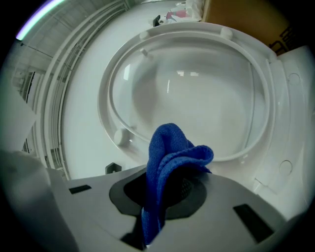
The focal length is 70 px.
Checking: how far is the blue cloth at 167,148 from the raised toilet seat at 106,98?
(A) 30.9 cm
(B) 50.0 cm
(A) 30.9 cm
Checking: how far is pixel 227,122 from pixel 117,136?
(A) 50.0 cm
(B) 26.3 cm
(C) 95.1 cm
(B) 26.3 cm
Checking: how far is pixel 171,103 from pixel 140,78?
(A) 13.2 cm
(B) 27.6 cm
(A) 13.2 cm
